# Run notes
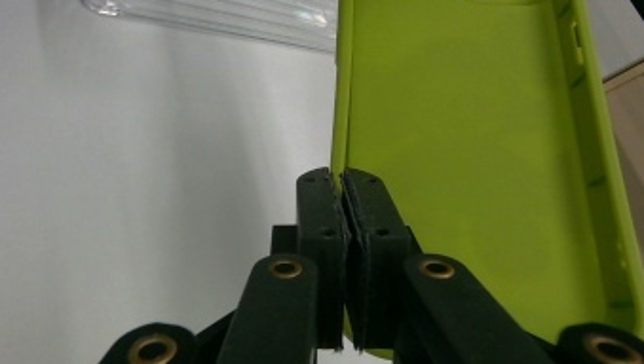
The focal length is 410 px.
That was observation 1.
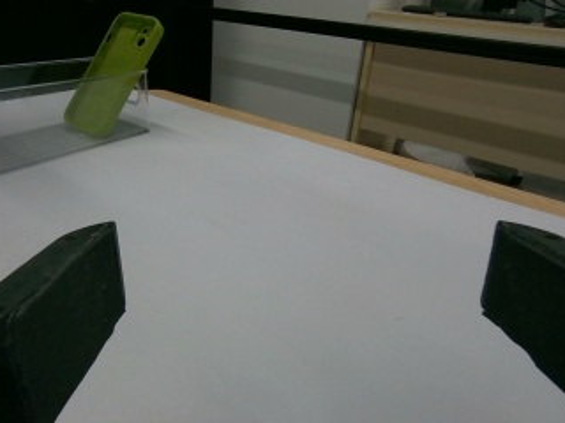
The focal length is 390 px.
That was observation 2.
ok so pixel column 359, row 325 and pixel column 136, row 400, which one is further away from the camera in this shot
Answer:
Pixel column 359, row 325.
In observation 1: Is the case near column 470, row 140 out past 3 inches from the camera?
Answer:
Yes.
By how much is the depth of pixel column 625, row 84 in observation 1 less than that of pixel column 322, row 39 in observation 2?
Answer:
10.3 inches.
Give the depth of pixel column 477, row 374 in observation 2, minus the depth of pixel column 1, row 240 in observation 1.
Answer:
2.0 inches.
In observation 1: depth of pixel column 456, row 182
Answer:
4.7 inches.
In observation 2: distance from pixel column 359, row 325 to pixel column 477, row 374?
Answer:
2.4 inches.
